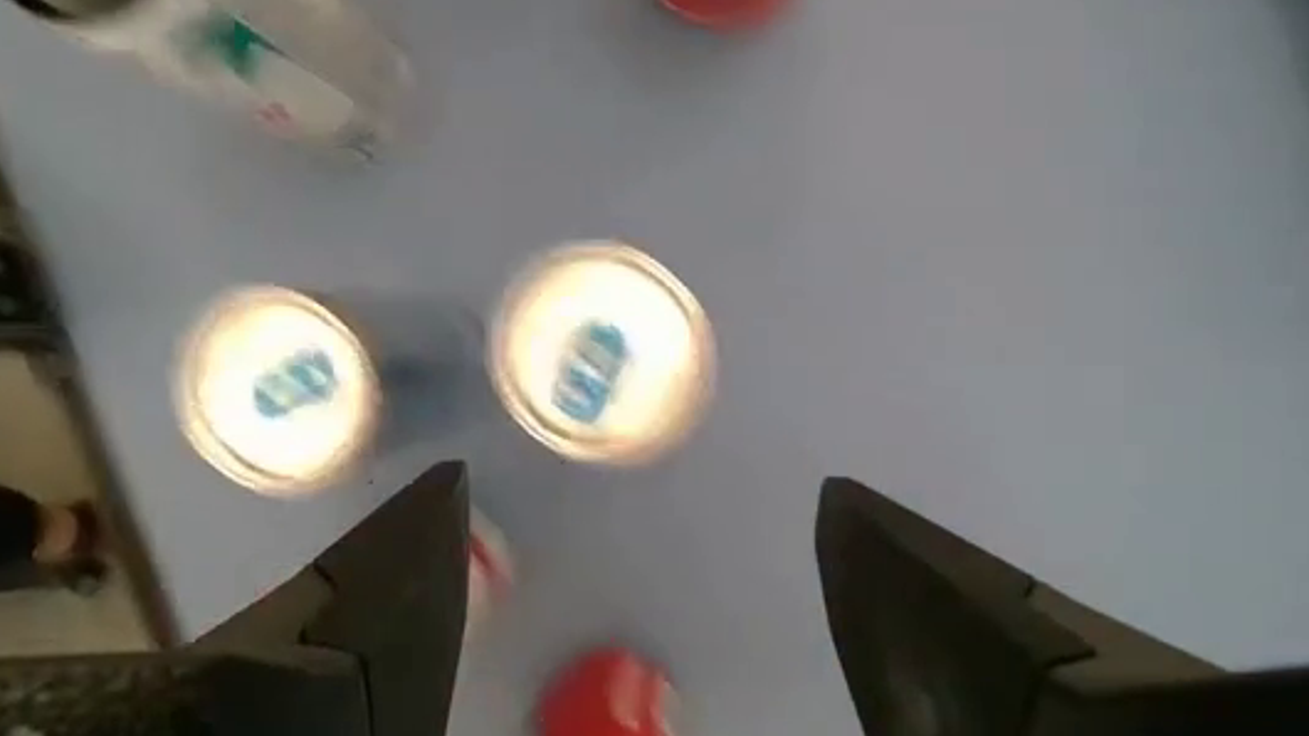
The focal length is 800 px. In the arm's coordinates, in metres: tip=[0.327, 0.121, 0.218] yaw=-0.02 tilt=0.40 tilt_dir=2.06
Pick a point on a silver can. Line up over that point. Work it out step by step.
Silver can: pixel (319, 376)
Where the gripper would land: (710, 419)
Offset right in the image ≈ -0.093 m
Offset up in the image ≈ 0.017 m
Image right, in the arm's axes = (cos(yaw), sin(yaw)) = (cos(-0.02), sin(-0.02)) = (1.000, -0.020)
Image up, in the arm's axes = (-sin(yaw), cos(yaw)) = (0.020, 1.000)
Move = offset right × image right + offset up × image up = -0.093 × (1.000, -0.020) + 0.017 × (0.020, 1.000) = (-0.093, 0.019) m
Goal = tip + move = (0.327, 0.121) + (-0.093, 0.019) = (0.234, 0.140) m
Distance to move = √((-0.093)² + 0.019²) = 0.095 m
Already lined up (within 0.02 m)? 0.095 ≥ 0.02, so no
